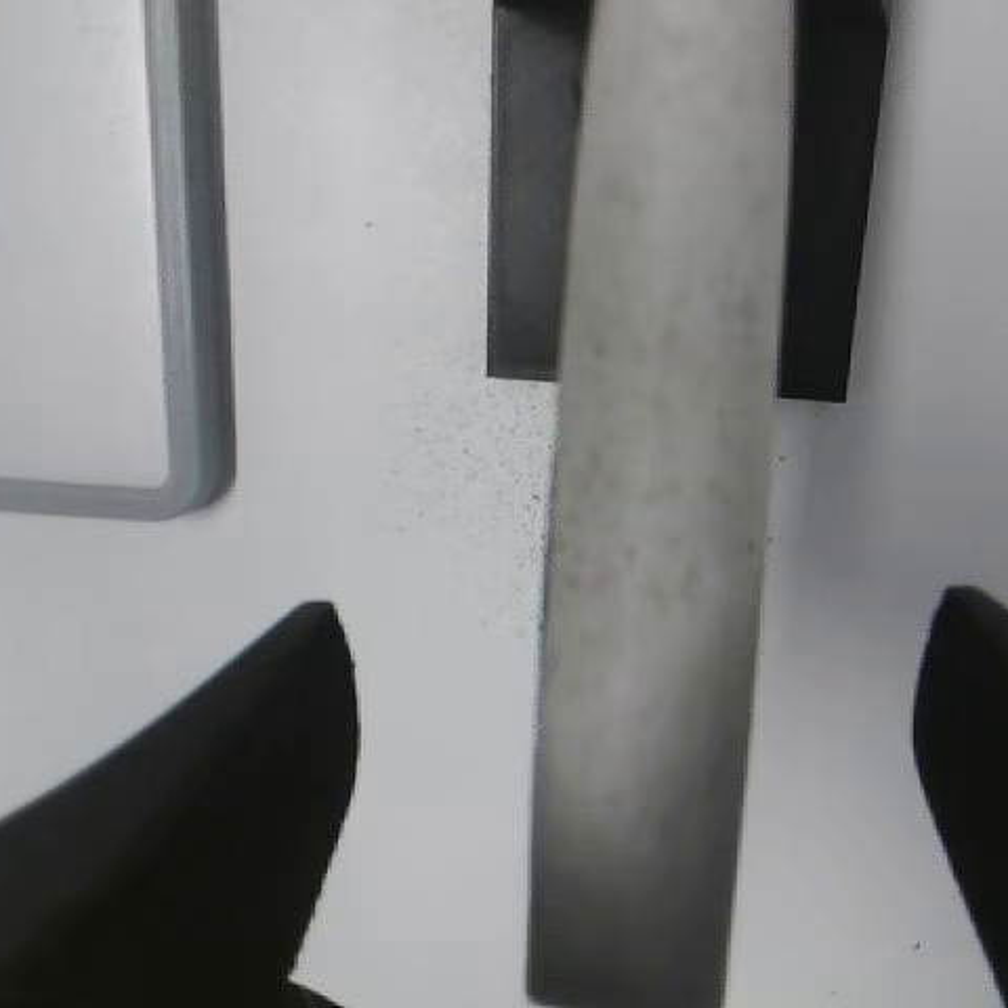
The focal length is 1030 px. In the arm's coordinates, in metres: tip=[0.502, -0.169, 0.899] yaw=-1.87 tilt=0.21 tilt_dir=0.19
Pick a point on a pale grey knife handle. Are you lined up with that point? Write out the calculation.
Pale grey knife handle: pixel (647, 633)
Where the gripper would land: (641, 681)
Error right in the picture ≈ 0.003 m
Error up in the picture ≈ 0.018 m
Picture right, in the arm's axes = (cos(yaw), sin(yaw)) = (cos(-1.87), sin(-1.87)) = (-0.295, -0.956)
Picture up, in the arm's axes = (-sin(yaw), cos(yaw)) = (0.956, -0.295)
Move = error right × picture right + error up × picture up = 0.003 × (-0.295, -0.956) + 0.018 × (0.956, -0.295) = (0.016, -0.008) m
Target = tip + move = (0.502, -0.169) + (0.016, -0.008) = (0.518, -0.177) m
Length of the move = √(0.016² + (-0.008)²) = 0.018 m
Lined up (within 0.02 m)? 0.018 < 0.02, so yes
